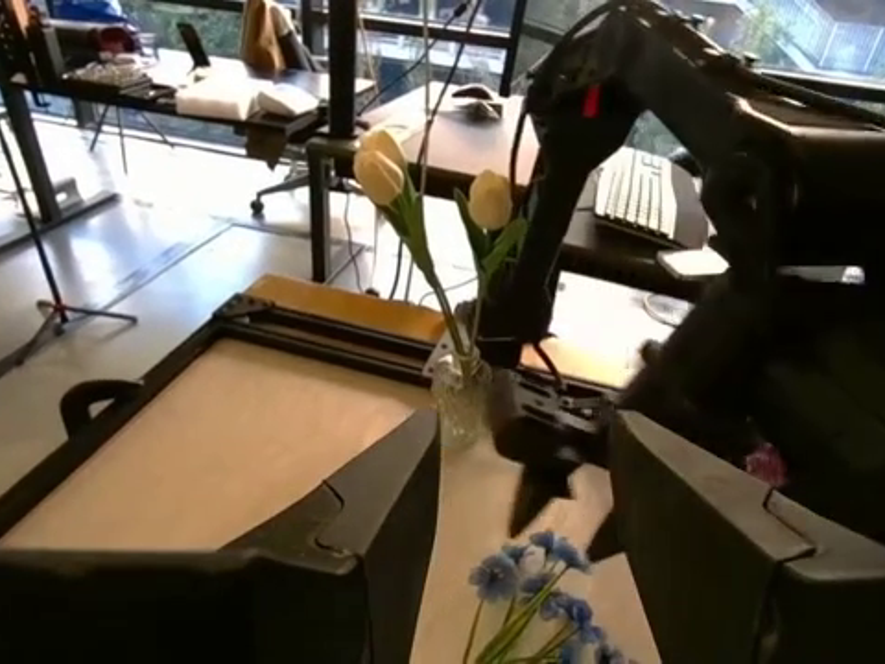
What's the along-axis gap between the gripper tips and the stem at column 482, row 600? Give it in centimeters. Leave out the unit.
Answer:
29.2
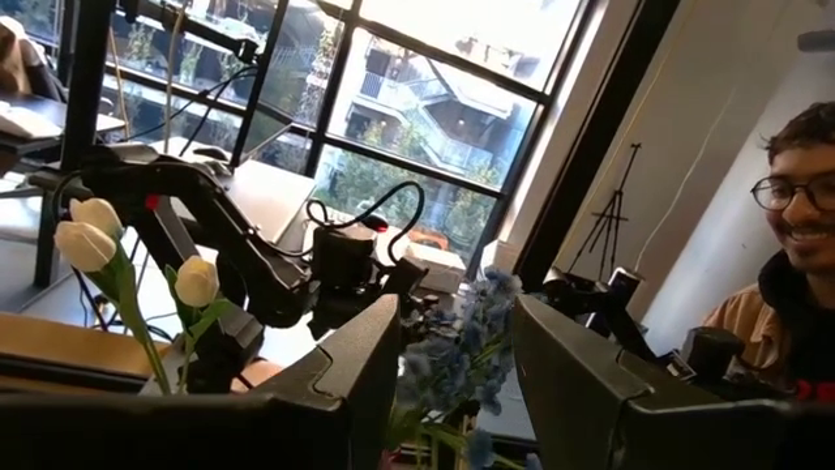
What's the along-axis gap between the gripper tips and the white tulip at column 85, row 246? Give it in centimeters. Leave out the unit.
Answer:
22.5
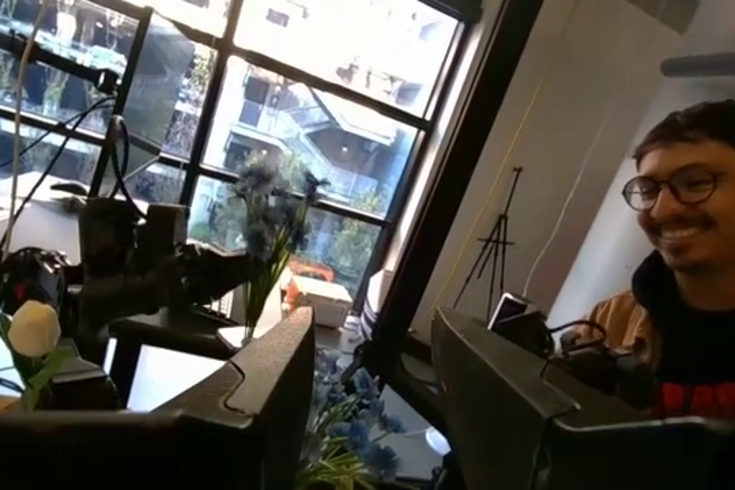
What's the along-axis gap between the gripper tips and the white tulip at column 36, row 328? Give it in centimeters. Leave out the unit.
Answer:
19.4
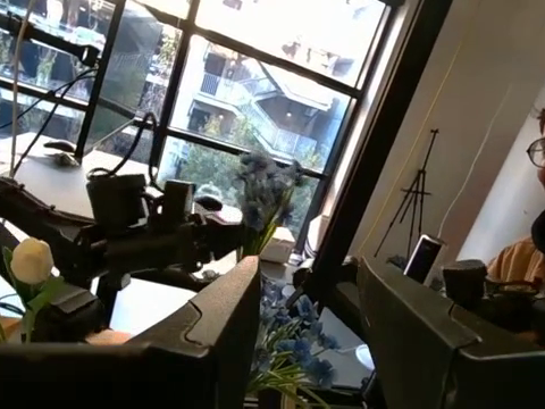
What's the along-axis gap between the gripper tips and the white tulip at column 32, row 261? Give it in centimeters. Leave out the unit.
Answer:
19.6
